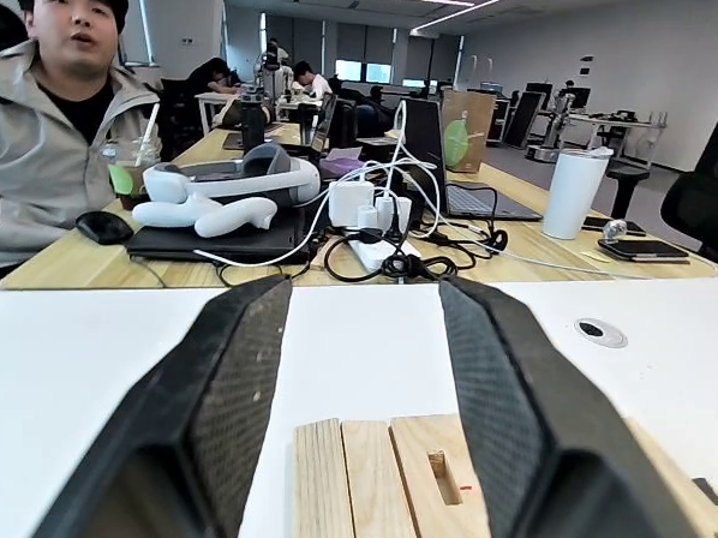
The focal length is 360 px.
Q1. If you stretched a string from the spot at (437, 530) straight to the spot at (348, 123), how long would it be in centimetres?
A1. distance from the spot at (437, 530) to the spot at (348, 123) is roughly 109.4 centimeters

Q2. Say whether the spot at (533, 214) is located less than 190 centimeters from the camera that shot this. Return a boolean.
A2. True

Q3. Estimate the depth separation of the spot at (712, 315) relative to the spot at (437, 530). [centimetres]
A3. Along the optical axis, the spot at (712, 315) is offset behind the spot at (437, 530) by 29.3 centimeters.

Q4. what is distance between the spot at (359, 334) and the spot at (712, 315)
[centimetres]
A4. The vector from the spot at (359, 334) to the spot at (712, 315) has a length of 51.1 centimeters.

